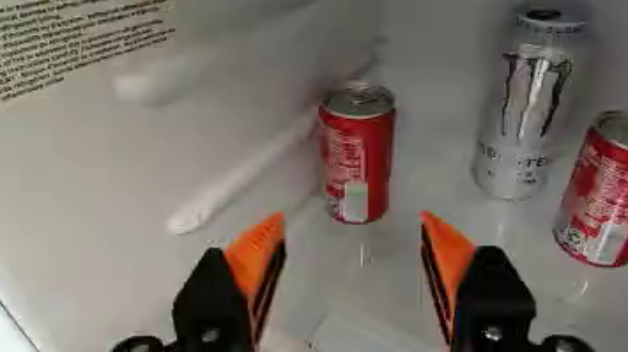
Question: To pick up the red cylindrical metal can located at (354, 160), how wide is it across? Use a full sentence.
Answer: For the red cylindrical metal can located at (354, 160), the width is 5.2 cm.

Question: Along whichever side is longest, how long is the red cylindrical metal can located at (354, 160)? Use a full sentence.
Answer: The physical length of the red cylindrical metal can located at (354, 160) comes to roughly 11.0 cm.

Question: From the camera's point of view, which is nearer: the red cylindrical metal can located at (354, 160) or the boxy white-lined fridge located at (16, 195)? Use a full sentence.
Answer: Looking at the red cylindrical metal can located at (354, 160) and the boxy white-lined fridge located at (16, 195), what sits nearer the lens is the boxy white-lined fridge.

